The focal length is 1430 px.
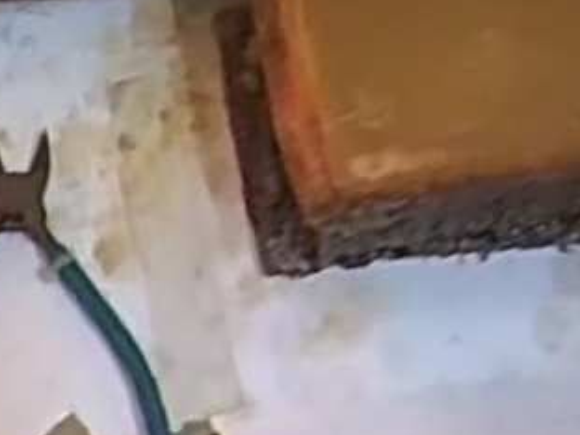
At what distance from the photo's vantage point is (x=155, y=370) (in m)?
0.560

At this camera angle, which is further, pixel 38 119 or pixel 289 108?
pixel 38 119

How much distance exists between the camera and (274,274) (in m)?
0.572

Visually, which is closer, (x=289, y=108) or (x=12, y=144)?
(x=289, y=108)

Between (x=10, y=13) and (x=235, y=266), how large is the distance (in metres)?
0.148

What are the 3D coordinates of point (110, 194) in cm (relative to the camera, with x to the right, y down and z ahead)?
(-7.3, -0.9, 58.5)

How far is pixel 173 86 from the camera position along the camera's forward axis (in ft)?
1.992

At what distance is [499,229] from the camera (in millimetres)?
569

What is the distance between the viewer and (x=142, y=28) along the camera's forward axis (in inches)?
24.23

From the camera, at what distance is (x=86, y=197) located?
0.584 m

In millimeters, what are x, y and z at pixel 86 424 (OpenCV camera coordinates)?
(-77, 79, 552)

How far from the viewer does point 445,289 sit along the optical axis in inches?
22.82

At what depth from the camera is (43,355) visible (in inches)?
22.09

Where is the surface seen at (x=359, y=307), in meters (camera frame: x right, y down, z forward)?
(0.028, 0.036, 0.569)

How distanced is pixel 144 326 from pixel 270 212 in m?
0.068

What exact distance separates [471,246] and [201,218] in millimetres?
110

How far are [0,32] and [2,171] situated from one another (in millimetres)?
67

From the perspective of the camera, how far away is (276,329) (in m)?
0.566

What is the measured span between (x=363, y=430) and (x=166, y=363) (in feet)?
0.267

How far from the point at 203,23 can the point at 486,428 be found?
211 millimetres
